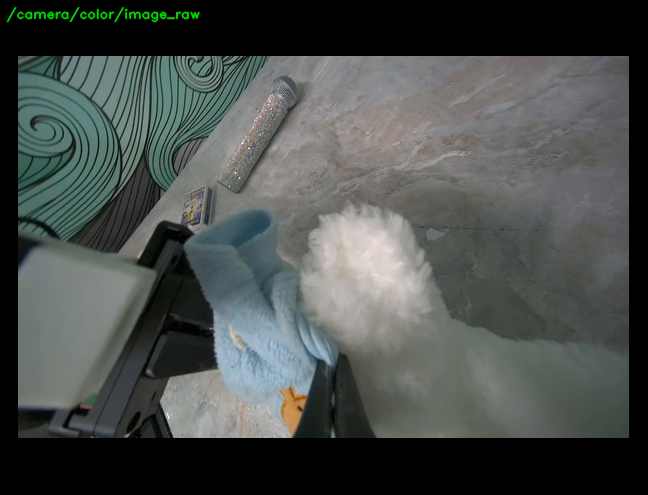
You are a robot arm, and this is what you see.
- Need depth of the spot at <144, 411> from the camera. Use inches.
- It's roughly 4.3 inches from the lens.
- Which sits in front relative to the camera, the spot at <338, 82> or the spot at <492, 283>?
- Going with the spot at <492, 283>.
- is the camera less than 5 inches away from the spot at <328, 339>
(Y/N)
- Y
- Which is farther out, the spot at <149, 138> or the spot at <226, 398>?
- The more distant is the spot at <149, 138>.
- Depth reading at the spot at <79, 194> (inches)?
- 17.7 inches or so.
